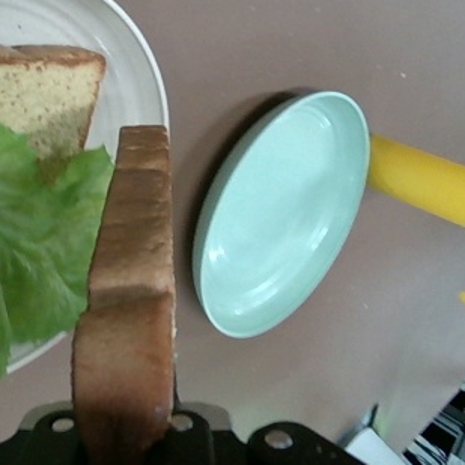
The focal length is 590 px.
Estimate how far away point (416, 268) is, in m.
0.796
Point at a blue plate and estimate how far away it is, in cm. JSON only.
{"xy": [279, 211], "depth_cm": 47.6}
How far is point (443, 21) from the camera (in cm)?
57.4
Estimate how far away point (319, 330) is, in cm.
63.1
